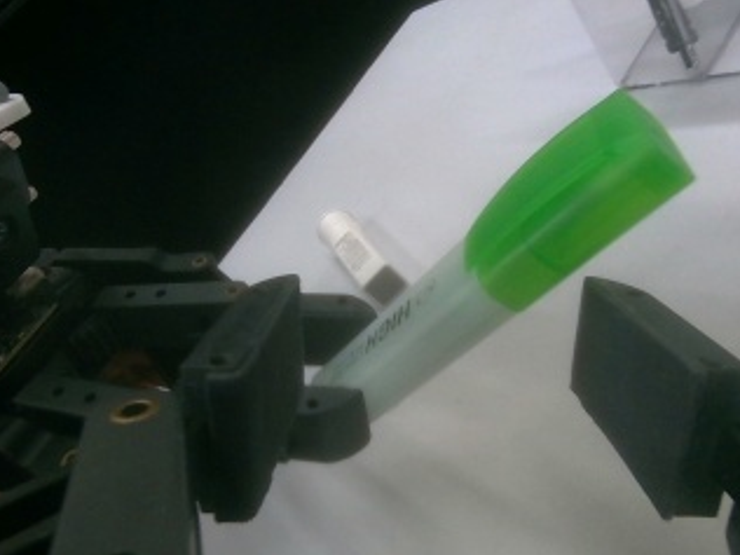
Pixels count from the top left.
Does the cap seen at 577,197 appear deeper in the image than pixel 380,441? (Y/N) N
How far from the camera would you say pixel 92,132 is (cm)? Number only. 101.9
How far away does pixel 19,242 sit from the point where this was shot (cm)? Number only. 15.3
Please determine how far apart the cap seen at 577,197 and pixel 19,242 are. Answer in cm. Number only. 15.3
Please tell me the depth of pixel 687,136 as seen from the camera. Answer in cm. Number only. 20.0
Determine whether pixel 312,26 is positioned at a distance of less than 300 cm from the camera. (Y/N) Y
